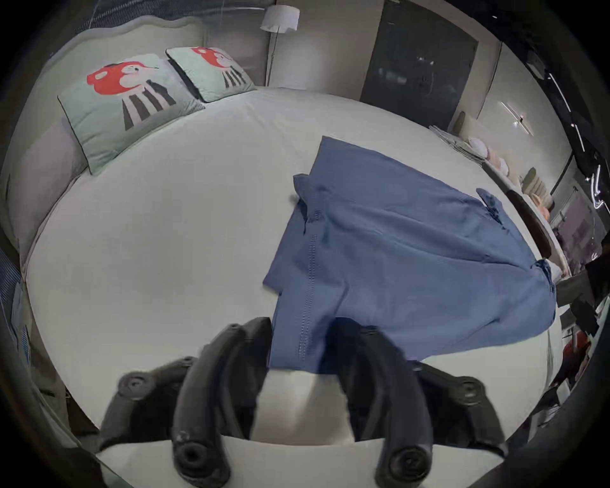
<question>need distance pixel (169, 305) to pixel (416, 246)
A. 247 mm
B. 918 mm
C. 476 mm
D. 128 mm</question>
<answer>A</answer>
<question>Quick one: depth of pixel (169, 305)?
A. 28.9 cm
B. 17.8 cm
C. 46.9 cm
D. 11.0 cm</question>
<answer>D</answer>
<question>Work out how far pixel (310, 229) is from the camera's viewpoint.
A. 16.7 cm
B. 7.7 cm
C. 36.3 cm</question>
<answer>A</answer>
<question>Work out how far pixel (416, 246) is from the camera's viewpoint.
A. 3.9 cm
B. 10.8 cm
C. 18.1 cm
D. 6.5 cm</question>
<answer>C</answer>
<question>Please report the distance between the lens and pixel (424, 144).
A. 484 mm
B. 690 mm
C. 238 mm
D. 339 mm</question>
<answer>A</answer>
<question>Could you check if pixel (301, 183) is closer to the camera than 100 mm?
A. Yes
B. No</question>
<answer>B</answer>
